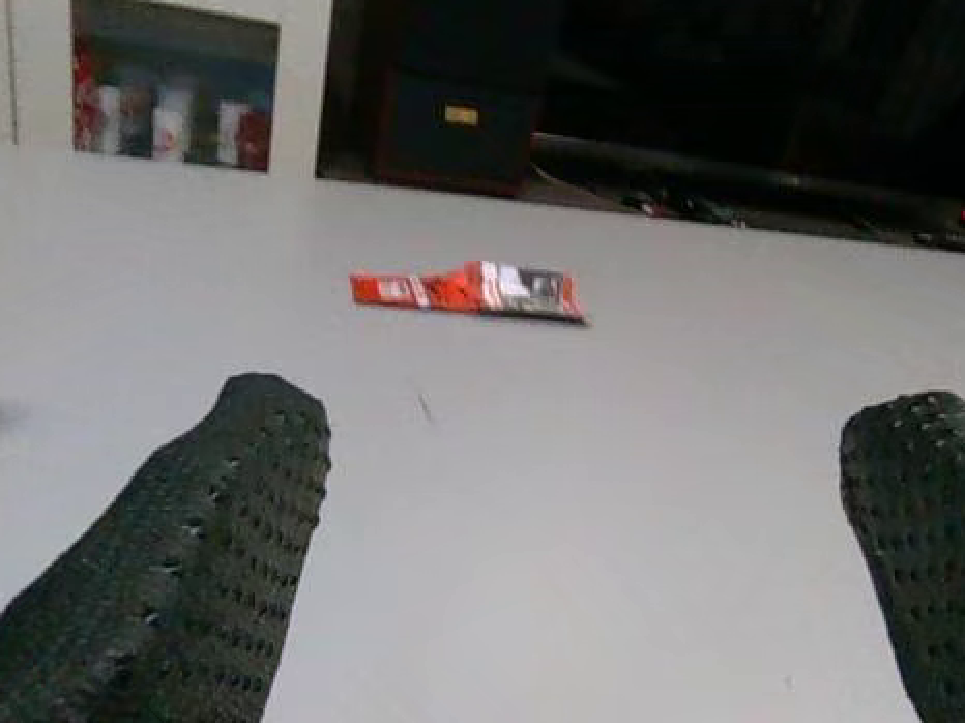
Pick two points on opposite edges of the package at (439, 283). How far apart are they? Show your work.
Physical span: about 13.9 cm
Edge pixels: (353, 276), (574, 295)
Span in the image = sqrt((574 - 353)^2 + (295 - 276)^2) = 222 px
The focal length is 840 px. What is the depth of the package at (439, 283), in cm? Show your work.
Depth = focal length * physical span / span in the image = 840 * 13.9 / 222 = 52.6 cm
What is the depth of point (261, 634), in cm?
8.2
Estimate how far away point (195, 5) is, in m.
0.985
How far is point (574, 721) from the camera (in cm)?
22.9
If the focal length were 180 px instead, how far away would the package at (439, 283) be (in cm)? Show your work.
Depth = focal length * physical span / span in the image = 180 * 13.9 / 222 = 11.3 cm
